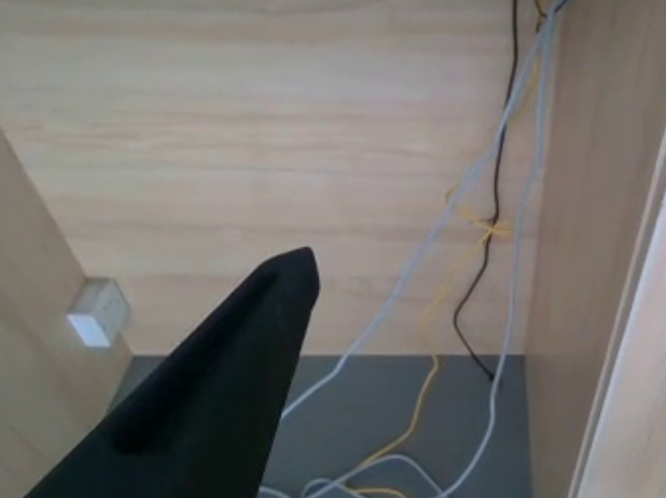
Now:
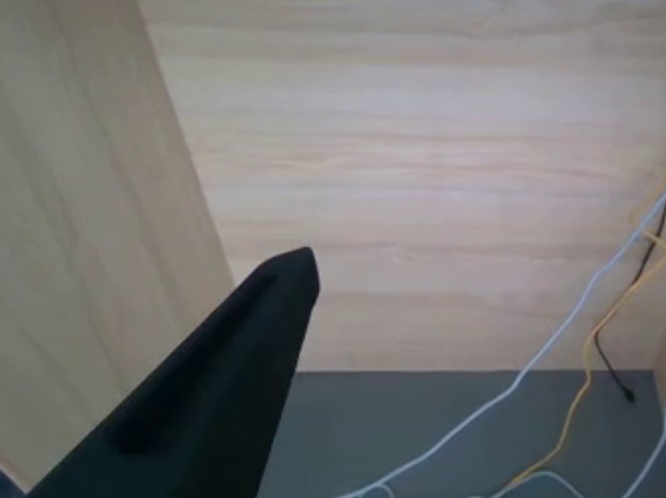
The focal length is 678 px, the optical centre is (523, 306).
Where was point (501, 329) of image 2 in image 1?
[360, 312]
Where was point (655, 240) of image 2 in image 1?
[493, 220]
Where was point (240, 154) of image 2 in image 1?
[56, 132]
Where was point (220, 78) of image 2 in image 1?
[17, 55]
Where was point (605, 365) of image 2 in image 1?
[466, 349]
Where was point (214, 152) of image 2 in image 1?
[29, 130]
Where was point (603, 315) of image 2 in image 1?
[460, 299]
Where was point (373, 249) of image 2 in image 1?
[213, 230]
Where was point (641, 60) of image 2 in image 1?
[439, 37]
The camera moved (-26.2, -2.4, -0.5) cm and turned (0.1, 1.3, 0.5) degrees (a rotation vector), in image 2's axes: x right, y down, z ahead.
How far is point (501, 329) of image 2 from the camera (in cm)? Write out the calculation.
Same point in image 1: (360, 312)
Lens distortion: small
Corrected for the turn = (360, 312) rotated by (-0.1, -1.3, -0.5) degrees = (344, 315)
Shift in x = 344 - 501 = -157 px
Pixels from centre = 344 - 523 = -179 px
Depth = (focal length × move right - pixels from centre × move ahead) / shift = (678 × (-26.2) - (-179) × (-0.5)) / (-157) = (-17763.6 - 89.5) / (-157) = -17853.1 / (-157) = 113.7 cm
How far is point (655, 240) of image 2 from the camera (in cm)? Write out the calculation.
Same point in image 1: (493, 220)
Lens distortion: small
Corrected for the turn = (493, 220) rotated by (-0.1, -1.3, -0.5) degrees = (477, 221)
Shift in x = 477 - 655 = -178 px
Pixels from centre = 477 - 523 = -46 px
Depth = (focal length × move right - pixels from centre × move ahead) / shift = (678 × (-26.2) - (-46) × (-0.5)) / (-178) = (-17763.6 - 23) / (-178) = -17786.6 / (-178) = 99.9 cm
